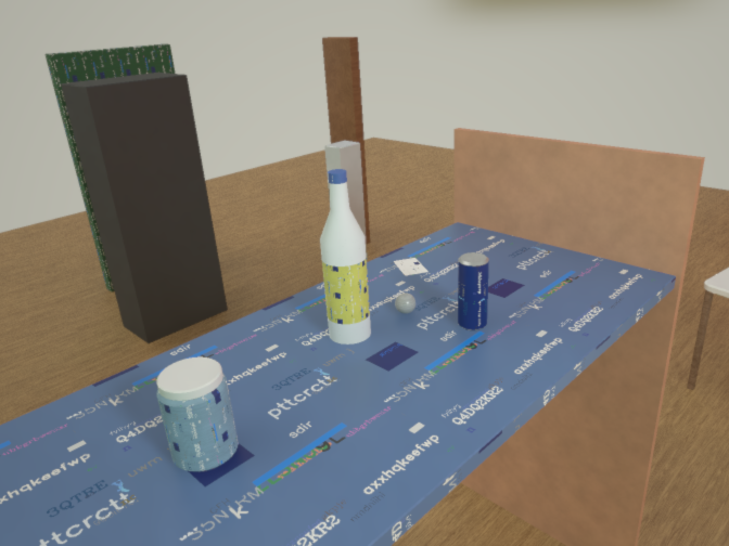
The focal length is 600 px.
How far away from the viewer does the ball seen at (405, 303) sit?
112.3 cm.

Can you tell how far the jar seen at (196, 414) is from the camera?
74.6 cm.

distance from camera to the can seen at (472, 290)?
103.4 cm.

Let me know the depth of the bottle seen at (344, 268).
99.7 cm.

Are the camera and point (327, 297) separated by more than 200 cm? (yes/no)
No.

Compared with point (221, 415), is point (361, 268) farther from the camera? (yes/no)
Yes.

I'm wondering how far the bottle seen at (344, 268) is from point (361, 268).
3.3 cm.

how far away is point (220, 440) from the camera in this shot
77.8 cm.

